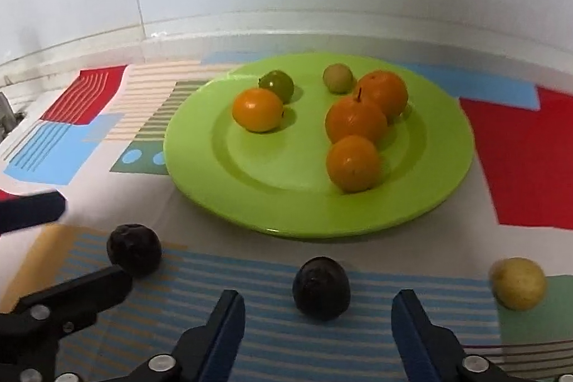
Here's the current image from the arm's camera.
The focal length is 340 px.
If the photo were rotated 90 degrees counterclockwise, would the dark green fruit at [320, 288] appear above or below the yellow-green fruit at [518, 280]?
below

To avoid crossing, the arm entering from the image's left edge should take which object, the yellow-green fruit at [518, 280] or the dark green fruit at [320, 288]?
the dark green fruit

